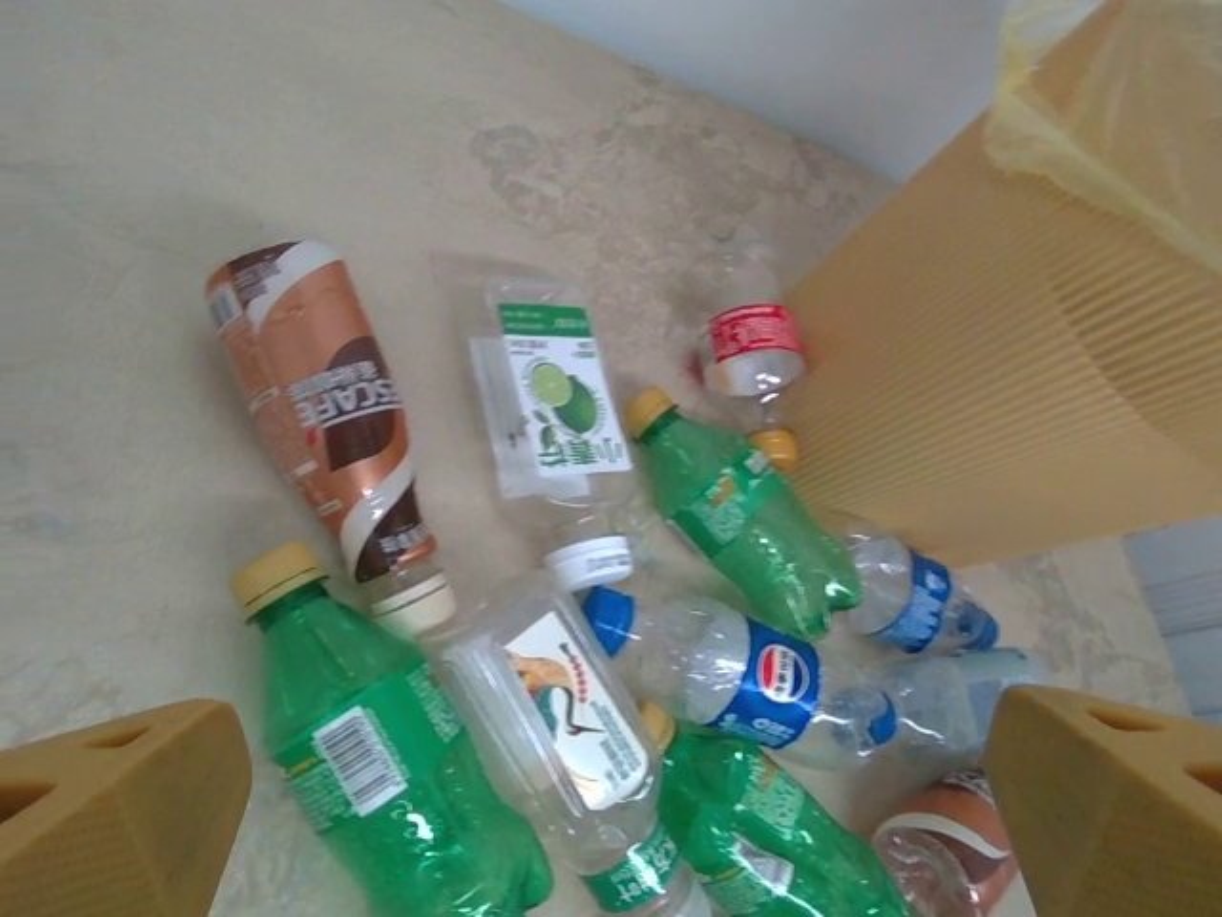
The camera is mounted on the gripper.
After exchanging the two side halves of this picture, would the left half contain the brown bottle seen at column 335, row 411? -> No
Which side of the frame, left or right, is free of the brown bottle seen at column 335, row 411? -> Right
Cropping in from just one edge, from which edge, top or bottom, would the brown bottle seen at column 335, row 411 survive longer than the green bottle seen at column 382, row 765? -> Bottom
